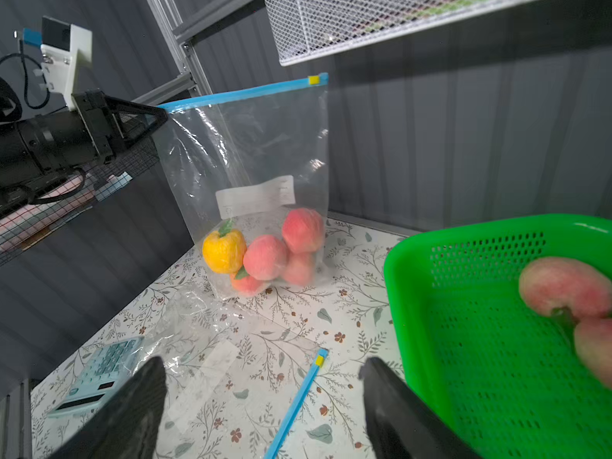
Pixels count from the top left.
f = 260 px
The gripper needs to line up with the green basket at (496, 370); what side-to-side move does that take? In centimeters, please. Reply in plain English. Around 27.4 centimetres right.
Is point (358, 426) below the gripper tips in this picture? Yes.
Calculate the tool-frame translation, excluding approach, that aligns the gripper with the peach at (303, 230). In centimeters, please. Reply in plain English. In the gripper frame, pointing the fingers straight at the peach at (303, 230) calls for a shift of 5.2 centimetres right and 10.0 centimetres down.
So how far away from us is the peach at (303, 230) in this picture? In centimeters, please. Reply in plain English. It's about 39.7 centimetres away.
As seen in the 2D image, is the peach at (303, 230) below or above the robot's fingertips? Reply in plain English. In the 2D image, the peach at (303, 230) is above the robot's fingertips.
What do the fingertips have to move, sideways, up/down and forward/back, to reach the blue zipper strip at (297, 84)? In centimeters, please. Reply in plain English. Move the gripper 3.4 centimetres right, 8.7 centimetres up and 28.5 centimetres forward.
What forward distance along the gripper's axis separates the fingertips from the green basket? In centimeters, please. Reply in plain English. Approx. 14.5 centimetres.
